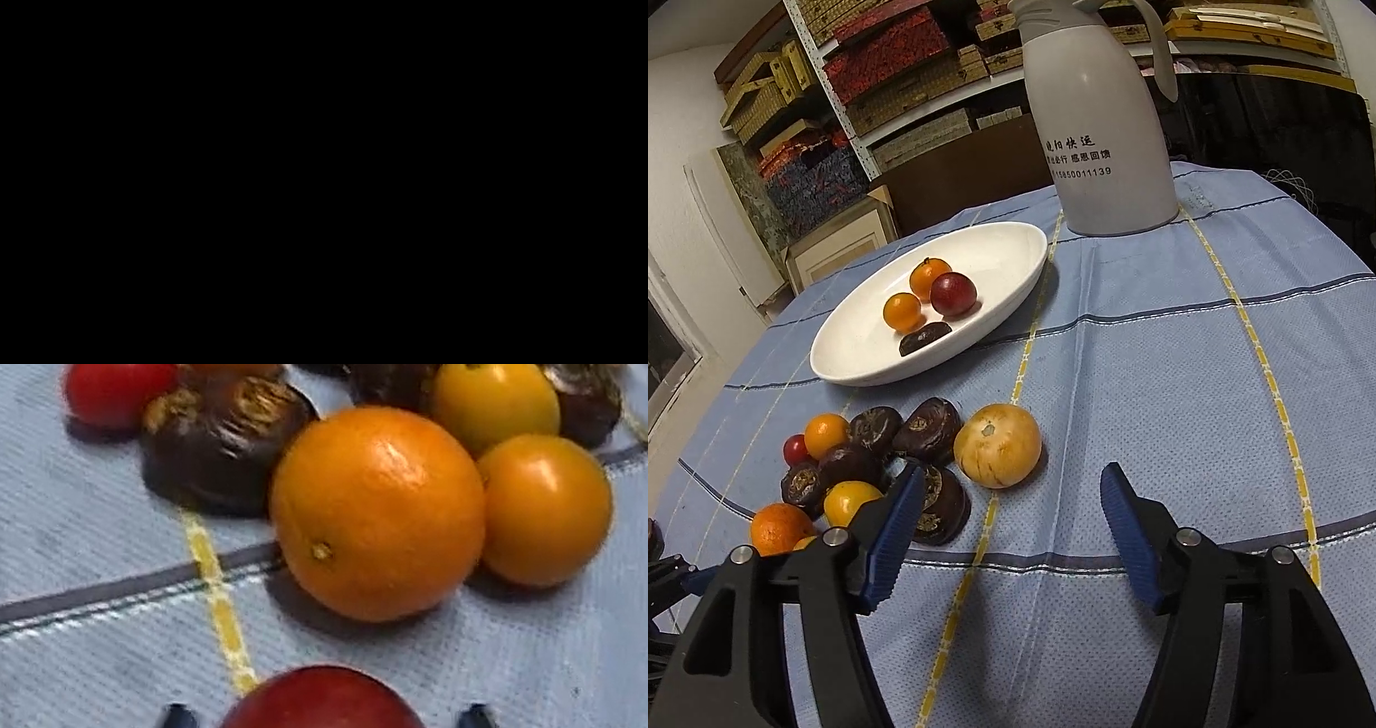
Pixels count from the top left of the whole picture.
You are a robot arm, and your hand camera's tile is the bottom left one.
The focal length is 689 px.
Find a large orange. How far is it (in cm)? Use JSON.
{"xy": [376, 512], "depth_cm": 13.1}
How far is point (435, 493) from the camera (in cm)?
13.2
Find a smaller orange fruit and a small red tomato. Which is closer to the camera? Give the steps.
Smaller orange fruit: pixel (545, 511), depth ≈ 14.9 cm
Small red tomato: pixel (120, 376), depth ≈ 17.3 cm
Compare the depths: 14.9 < 17.3
Answer: smaller orange fruit
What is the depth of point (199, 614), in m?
0.16
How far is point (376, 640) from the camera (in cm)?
15.7
